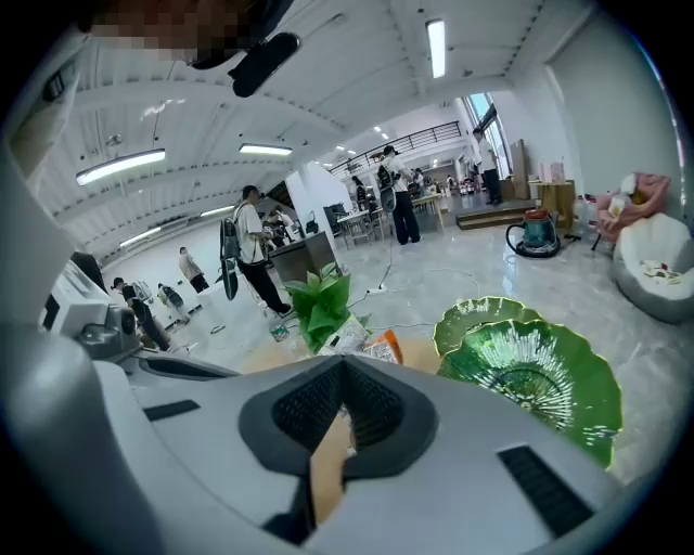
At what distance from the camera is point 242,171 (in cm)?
339.0

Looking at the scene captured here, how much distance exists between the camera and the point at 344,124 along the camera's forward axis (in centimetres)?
298.4

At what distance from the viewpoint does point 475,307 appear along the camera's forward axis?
0.270 m

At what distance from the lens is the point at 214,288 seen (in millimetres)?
2651

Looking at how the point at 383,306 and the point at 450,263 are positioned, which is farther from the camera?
the point at 450,263

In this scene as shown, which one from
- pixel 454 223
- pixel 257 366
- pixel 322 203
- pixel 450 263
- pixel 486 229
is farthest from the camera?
pixel 322 203

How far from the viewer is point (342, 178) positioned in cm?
492.1

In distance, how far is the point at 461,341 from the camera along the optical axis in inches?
9.15

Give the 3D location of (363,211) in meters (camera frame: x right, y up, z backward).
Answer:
(0.460, 1.585, -3.871)

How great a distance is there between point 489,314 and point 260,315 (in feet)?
8.635

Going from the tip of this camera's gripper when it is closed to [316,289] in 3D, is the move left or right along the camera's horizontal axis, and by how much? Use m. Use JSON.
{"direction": "left", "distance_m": 0.054}

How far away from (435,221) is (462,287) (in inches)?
100.42

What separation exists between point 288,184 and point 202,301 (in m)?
4.034

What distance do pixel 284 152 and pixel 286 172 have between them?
1.695 m

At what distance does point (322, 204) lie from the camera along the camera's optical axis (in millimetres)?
4551

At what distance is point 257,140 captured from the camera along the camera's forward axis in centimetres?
246.1

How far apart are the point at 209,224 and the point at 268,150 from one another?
365.5 centimetres

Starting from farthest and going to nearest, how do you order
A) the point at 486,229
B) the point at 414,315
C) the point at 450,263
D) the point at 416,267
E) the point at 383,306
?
1. the point at 486,229
2. the point at 416,267
3. the point at 450,263
4. the point at 383,306
5. the point at 414,315

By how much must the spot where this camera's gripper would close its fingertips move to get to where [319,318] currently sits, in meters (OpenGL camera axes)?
(-0.040, -0.024, -0.186)

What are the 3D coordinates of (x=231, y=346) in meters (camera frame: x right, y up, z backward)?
(-1.433, -0.888, -1.731)

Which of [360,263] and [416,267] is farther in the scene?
[360,263]

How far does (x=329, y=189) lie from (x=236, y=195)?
10.140ft

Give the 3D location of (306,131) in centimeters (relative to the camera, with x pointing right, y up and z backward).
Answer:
(-83.6, 311.6, -280.4)

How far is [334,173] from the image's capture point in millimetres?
4900

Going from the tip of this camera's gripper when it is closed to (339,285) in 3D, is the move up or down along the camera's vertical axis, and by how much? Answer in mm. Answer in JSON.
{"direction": "up", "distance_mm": 34}

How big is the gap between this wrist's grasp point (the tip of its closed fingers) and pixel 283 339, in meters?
0.567

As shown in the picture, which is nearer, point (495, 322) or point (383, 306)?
point (495, 322)
